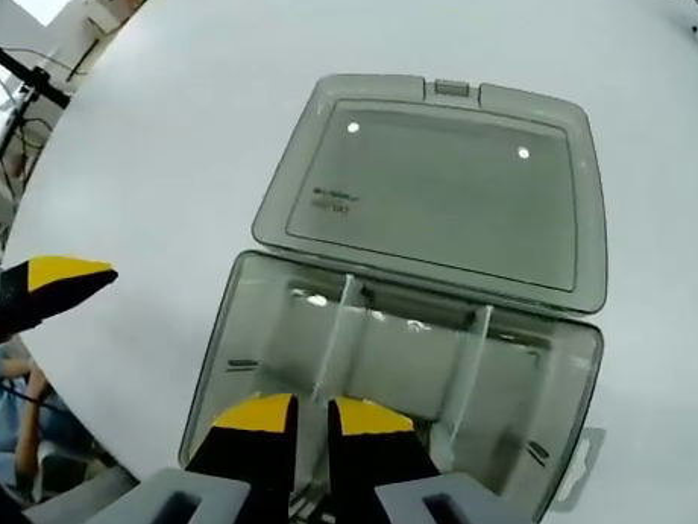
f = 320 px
**Question:** Could you estimate how far the surface at (249, 410) is from the camera?
A: 9 cm
B: 5 cm
**Answer:** A

**Question:** Along the viewing direction, how far away is the surface at (537, 290)?
A: 23 cm
B: 12 cm
**Answer:** B

**Question:** Need the closer of the surface at (44, 277) and the surface at (542, 442) to the camera.
A: the surface at (44, 277)
B: the surface at (542, 442)
**Answer:** A

**Question:** Not the pixel distance, the real one: how far is the surface at (436, 123) from the surface at (528, 287)?
A: 10 cm
B: 39 cm
C: 19 cm
**Answer:** A

**Question:** How far from the camera would you say the surface at (436, 123) is?
A: 16 cm
B: 29 cm
**Answer:** A

**Question:** Estimate how far from the lens the surface at (387, 97) is.
A: 17 cm
B: 10 cm
C: 28 cm
**Answer:** A

**Question:** How far is the surface at (528, 287) from me, looking through this camera?
A: 46 cm
B: 24 cm
C: 12 cm
D: 89 cm
**Answer:** C

**Question:** If you stretched a string from the surface at (537, 290) straight to the surface at (249, 410), how long would it be?
A: 113 cm
B: 25 cm
C: 12 cm
D: 54 cm
**Answer:** C

